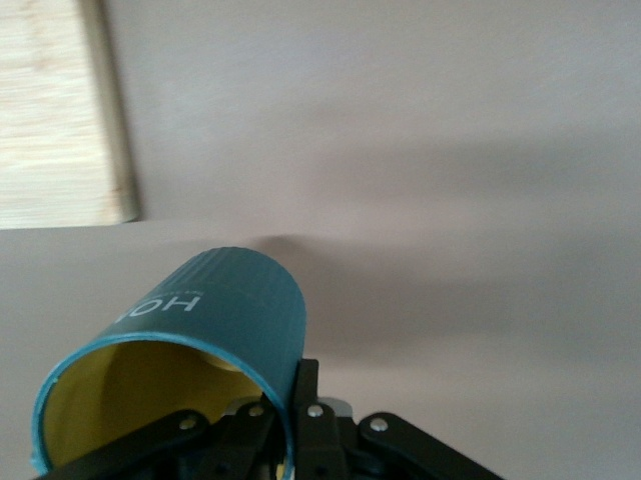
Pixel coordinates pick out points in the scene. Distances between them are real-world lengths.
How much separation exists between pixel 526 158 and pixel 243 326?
179mm

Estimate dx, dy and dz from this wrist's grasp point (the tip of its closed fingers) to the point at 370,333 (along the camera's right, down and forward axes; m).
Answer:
(0.041, 0.000, 0.087)

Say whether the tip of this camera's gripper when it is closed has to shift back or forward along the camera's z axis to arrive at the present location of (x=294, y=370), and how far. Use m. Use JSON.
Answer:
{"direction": "back", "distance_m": 0.023}

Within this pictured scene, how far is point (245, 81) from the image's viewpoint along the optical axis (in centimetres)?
21.4

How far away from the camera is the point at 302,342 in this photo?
166mm

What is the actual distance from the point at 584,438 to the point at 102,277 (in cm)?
34.0

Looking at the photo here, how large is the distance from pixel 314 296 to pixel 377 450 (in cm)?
14.7

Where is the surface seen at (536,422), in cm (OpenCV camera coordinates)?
(14.3, 12.2, 25.8)

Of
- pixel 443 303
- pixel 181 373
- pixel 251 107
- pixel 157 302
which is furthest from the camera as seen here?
pixel 443 303

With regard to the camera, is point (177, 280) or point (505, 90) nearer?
point (177, 280)

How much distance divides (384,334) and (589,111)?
17.1cm

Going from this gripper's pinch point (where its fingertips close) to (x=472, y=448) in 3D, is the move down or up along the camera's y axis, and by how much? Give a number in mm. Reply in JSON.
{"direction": "down", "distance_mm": 85}

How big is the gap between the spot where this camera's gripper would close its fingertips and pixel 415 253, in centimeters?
10.9

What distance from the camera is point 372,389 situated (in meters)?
0.262

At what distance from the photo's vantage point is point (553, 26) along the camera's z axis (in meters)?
0.194

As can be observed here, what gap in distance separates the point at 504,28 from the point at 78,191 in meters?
0.250

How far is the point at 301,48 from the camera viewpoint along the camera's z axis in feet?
0.678

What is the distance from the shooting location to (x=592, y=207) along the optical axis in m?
0.217

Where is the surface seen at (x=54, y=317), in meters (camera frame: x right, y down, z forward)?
(-0.187, 0.053, 0.267)

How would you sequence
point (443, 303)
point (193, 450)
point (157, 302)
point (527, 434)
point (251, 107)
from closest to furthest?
point (193, 450)
point (157, 302)
point (251, 107)
point (443, 303)
point (527, 434)

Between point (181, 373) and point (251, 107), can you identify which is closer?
point (181, 373)

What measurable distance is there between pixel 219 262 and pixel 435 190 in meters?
0.128

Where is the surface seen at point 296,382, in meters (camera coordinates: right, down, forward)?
(-0.009, 0.051, 0.139)

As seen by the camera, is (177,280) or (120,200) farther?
(120,200)

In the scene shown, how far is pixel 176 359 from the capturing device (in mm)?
194

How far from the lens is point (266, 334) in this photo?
0.428 ft

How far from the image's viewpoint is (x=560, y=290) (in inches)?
9.12
